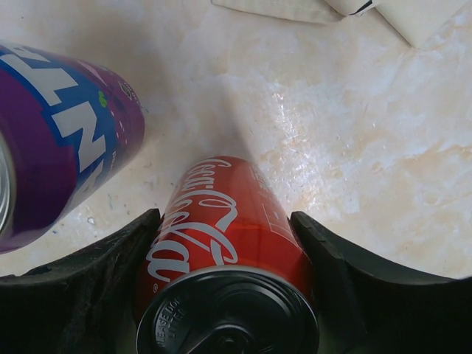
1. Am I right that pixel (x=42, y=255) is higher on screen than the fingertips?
no
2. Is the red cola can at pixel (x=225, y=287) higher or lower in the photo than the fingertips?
lower
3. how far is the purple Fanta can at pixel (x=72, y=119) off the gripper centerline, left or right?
left 4.5 centimeters
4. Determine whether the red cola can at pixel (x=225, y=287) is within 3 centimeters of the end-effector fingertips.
no
